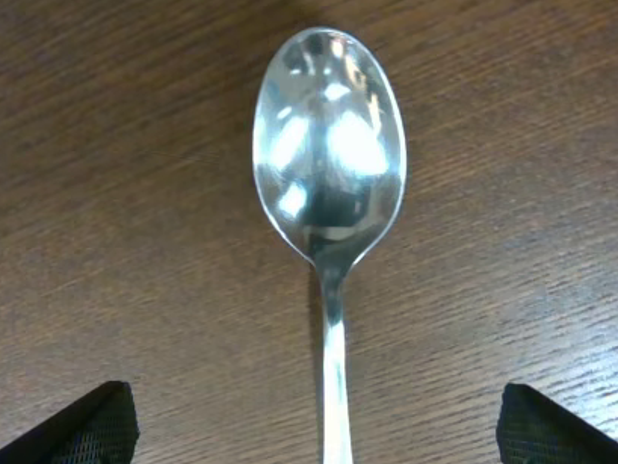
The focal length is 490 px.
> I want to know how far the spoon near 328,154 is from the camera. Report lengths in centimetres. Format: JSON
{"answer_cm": 12.5}
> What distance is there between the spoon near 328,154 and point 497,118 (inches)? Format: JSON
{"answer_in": 2.0}
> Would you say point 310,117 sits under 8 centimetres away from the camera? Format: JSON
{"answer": false}
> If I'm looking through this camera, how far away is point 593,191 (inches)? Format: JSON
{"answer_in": 5.4}
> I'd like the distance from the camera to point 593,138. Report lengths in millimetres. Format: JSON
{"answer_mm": 134}
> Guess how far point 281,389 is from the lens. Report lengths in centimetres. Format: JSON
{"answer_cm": 15.8}
